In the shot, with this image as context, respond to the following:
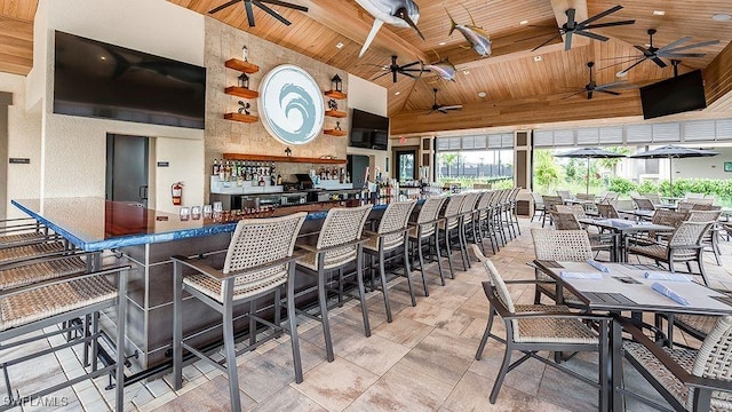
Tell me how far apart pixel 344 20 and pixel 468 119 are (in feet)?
20.8

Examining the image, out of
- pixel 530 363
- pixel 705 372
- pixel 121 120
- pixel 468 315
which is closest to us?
pixel 705 372

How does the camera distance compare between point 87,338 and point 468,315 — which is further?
point 468,315

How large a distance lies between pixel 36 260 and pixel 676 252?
5830 millimetres

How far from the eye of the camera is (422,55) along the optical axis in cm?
846

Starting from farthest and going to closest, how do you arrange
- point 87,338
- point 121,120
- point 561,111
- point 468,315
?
point 561,111 → point 121,120 → point 468,315 → point 87,338

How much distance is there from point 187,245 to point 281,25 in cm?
529

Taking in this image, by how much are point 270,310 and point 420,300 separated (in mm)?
1604

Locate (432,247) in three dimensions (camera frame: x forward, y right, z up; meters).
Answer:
(5.44, 1.05, -0.65)

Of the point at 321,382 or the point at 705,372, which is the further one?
the point at 321,382

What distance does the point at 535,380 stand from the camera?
2279mm

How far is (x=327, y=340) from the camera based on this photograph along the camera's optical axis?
2.47 metres

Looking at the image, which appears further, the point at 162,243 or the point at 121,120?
the point at 121,120

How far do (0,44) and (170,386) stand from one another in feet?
19.9

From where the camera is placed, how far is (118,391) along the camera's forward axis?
71.7 inches

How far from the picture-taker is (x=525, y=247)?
6.67 meters

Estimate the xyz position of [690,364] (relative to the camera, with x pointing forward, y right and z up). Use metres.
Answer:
(1.59, 1.49, -0.73)

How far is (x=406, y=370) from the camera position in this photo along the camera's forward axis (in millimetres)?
2373

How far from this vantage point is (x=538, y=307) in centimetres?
233

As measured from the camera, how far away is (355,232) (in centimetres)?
280

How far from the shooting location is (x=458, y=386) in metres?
2.21

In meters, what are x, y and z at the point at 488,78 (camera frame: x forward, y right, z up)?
(9.78, 3.47, 3.60)

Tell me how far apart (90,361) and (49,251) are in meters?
0.94
